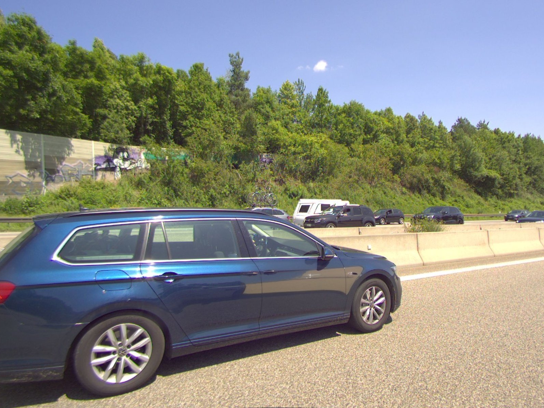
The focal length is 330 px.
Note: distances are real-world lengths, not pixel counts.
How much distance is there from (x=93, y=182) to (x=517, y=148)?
79.6 m

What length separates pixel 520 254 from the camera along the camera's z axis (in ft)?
33.4

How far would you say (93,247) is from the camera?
12.8ft

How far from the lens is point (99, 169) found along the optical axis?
30.9 meters

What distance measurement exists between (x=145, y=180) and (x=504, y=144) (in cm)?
7060

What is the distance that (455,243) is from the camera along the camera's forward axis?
32.0ft

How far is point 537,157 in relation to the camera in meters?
77.0

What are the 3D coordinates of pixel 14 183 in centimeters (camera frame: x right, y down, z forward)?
(-1903, -148, 2530)

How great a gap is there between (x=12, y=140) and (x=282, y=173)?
25754 mm

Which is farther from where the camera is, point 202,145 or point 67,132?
point 202,145

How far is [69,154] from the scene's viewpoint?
28.6m

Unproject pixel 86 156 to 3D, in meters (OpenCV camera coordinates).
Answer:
(-16.25, -4.04, 29.91)

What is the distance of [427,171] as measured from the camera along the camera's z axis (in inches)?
2087

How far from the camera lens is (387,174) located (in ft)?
164

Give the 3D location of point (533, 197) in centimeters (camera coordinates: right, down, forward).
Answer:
(5505, -136, 6906)

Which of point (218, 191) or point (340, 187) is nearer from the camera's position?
point (218, 191)

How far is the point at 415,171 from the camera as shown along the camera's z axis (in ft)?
167

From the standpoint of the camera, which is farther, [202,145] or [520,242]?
[202,145]

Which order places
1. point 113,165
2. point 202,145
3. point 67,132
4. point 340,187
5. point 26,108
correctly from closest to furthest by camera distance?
1. point 26,108
2. point 67,132
3. point 113,165
4. point 202,145
5. point 340,187

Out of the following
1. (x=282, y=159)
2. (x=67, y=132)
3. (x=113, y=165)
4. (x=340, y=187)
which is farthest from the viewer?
(x=340, y=187)

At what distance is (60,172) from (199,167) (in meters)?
11.4

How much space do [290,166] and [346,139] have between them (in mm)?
14946

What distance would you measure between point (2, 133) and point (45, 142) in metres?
2.82
